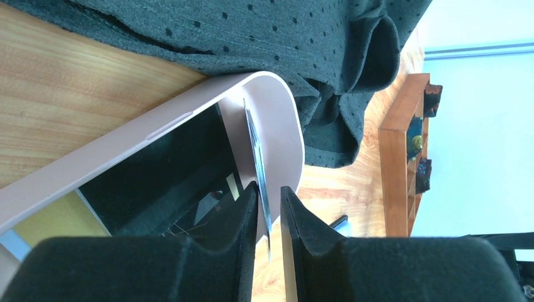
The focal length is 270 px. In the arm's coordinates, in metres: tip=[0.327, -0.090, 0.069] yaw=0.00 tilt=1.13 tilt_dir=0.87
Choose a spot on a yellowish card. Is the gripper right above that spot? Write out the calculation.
Yellowish card: pixel (56, 222)
Spot straight below the gripper: (216, 177)
Gap right in the image ≈ -0.083 m
Gap up in the image ≈ -0.007 m
Image right, in the arm's axes = (cos(yaw), sin(yaw)) = (cos(0.00), sin(0.00)) = (1.000, 0.000)
Image up, in the arm's axes = (-sin(yaw), cos(yaw)) = (0.000, 1.000)
Move = gap right * image right + gap up * image up = -0.083 * (1.000, 0.000) + (-0.007) * (0.000, 1.000) = (-0.083, -0.007) m
Target = tip + move = (0.327, -0.090) + (-0.083, -0.007) = (0.244, -0.097) m
Distance to move = sqrt((-0.083)^2 + (-0.007)^2) = 0.083 m
Lined up (within 0.02 m)? 0.083 >= 0.02, so no
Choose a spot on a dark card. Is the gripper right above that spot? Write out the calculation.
Dark card: pixel (164, 170)
Spot straight below the gripper: (216, 177)
Gap right in the image ≈ -0.036 m
Gap up in the image ≈ 0.009 m
Image right, in the arm's axes = (cos(yaw), sin(yaw)) = (cos(0.00), sin(0.00)) = (1.000, 0.000)
Image up, in the arm's axes = (-sin(yaw), cos(yaw)) = (0.000, 1.000)
Move = gap right * image right + gap up * image up = -0.036 * (1.000, 0.000) + 0.009 * (0.000, 1.000) = (-0.036, 0.009) m
Target = tip + move = (0.327, -0.090) + (-0.036, 0.009) = (0.291, -0.081) m
Distance to move = sqrt((-0.036)^2 + 0.009^2) = 0.037 m
Lined up (within 0.02 m)? 0.037 >= 0.02, so no
